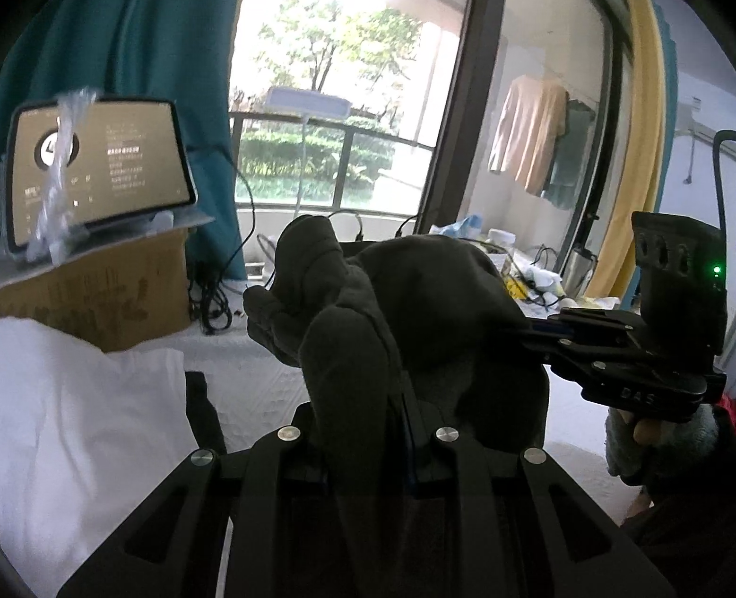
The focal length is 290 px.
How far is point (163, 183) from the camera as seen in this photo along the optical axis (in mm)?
254

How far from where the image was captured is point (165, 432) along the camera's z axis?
0.563 feet

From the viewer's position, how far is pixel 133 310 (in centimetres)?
23.7

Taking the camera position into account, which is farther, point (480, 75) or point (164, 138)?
point (480, 75)

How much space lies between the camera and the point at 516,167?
144.6cm

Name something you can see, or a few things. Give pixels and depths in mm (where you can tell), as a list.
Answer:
- cardboard box (101, 290)
- dark grey garment (417, 315): 153 mm

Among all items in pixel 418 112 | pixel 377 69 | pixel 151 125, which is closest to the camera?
pixel 151 125

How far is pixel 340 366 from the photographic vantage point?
8.2cm

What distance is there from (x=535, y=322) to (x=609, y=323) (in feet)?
0.21

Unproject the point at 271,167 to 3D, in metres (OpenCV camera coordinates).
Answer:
(-0.632, -0.863, 1.697)

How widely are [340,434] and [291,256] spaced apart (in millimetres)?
75

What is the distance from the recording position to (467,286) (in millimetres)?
161

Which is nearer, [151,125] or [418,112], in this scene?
[151,125]

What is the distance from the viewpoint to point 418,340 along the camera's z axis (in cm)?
14.9

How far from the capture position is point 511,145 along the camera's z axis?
145.2 centimetres

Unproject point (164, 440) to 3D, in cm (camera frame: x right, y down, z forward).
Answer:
(-15.8, 11.0, 16.5)

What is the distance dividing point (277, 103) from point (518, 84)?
5.764ft

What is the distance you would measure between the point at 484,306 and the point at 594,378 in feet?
0.25
